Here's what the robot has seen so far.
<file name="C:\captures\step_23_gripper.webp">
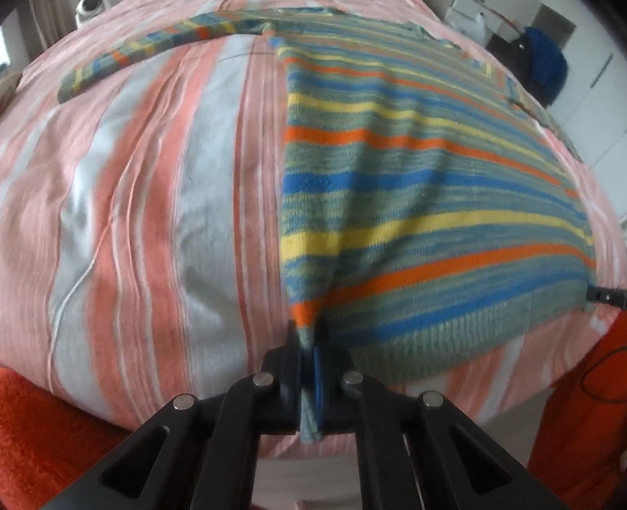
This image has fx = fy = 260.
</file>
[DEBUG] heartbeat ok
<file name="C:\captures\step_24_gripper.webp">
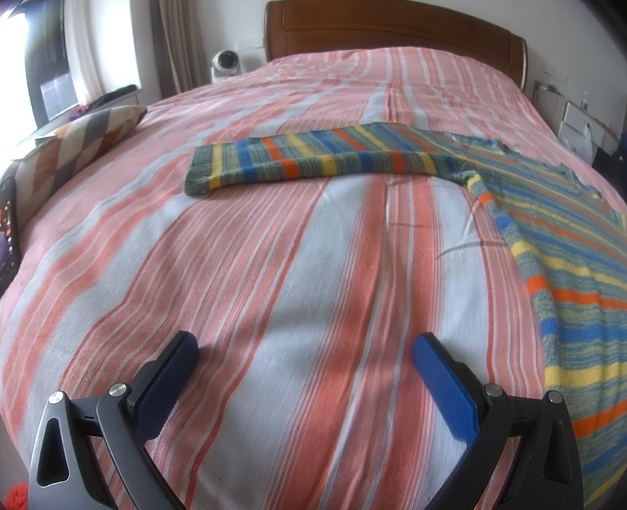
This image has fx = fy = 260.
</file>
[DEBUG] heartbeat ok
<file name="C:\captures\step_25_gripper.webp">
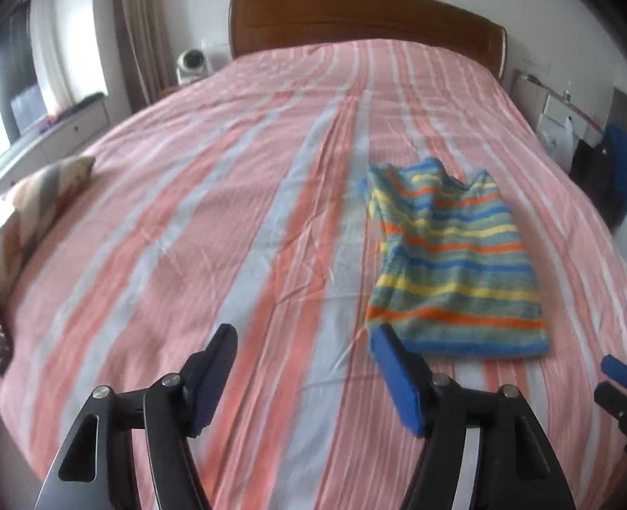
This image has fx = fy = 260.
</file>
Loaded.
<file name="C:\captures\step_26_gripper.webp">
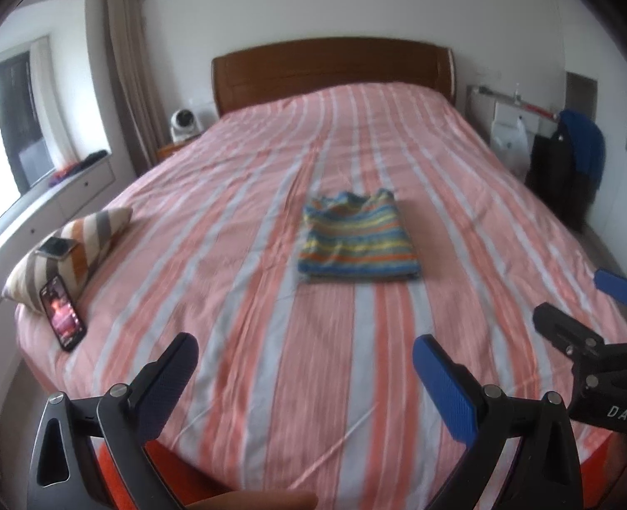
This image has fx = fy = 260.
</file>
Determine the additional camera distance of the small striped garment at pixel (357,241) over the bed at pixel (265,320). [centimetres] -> Estimated 10.0 centimetres.
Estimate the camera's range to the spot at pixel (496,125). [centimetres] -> Around 120.8 centimetres.
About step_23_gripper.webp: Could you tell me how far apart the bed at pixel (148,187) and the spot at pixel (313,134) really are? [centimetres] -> Around 8.8 centimetres, point to point.
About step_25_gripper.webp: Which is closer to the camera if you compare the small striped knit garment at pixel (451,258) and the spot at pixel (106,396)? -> The spot at pixel (106,396) is closer.
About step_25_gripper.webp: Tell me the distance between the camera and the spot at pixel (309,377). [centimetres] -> The camera is 15.1 centimetres from the spot at pixel (309,377).
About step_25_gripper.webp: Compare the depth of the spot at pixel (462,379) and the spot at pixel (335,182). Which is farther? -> Farther: the spot at pixel (335,182)
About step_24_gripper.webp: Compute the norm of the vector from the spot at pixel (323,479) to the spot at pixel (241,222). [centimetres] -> 13.4 centimetres or so.
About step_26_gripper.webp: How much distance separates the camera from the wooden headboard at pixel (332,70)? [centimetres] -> I'd say 149.7 centimetres.
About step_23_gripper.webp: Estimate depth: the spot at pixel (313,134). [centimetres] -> Roughly 12.4 centimetres.
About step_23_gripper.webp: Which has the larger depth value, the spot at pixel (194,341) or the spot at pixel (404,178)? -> That's the spot at pixel (404,178).
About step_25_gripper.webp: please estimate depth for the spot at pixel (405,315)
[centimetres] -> I'd estimate 17.6 centimetres.
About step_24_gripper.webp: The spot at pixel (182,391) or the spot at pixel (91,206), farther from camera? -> Probably the spot at pixel (91,206).
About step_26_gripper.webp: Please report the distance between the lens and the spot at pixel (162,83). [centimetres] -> 185.9 centimetres from the camera.
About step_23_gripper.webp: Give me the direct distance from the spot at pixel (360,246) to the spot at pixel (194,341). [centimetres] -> I'd say 8.1 centimetres.
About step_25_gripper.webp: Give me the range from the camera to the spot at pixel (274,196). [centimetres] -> 27.4 centimetres from the camera.
